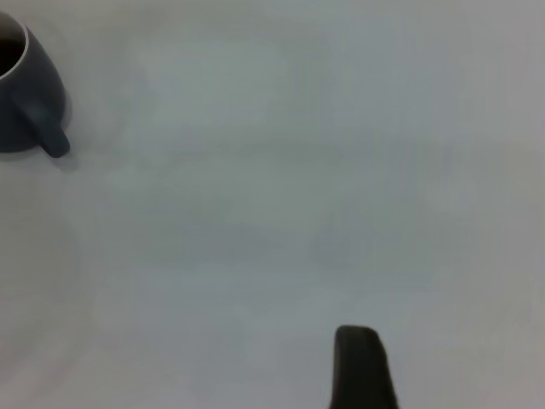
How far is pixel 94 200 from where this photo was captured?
1.711 feet

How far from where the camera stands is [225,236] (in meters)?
0.51

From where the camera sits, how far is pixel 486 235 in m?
0.52

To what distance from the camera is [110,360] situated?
463 millimetres

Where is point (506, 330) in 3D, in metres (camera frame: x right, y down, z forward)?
(0.167, 0.090, 0.483)

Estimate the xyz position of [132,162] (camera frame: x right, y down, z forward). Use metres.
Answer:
(-0.116, -0.034, 0.539)

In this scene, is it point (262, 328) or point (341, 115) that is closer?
point (262, 328)

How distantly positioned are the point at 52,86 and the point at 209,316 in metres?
0.22

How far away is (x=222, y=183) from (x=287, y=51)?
0.489 ft

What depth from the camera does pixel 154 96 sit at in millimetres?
571

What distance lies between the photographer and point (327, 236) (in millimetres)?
513

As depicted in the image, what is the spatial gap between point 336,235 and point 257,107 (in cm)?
13.6

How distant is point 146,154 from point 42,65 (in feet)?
0.35

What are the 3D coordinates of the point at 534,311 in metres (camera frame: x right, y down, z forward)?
(0.189, 0.077, 0.490)

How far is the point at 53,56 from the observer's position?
58.8 cm

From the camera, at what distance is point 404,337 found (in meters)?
0.48

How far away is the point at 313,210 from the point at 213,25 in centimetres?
21.2

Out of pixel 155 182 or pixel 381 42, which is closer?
pixel 155 182

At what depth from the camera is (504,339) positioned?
0.48 m

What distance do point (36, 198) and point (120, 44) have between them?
16.8 cm
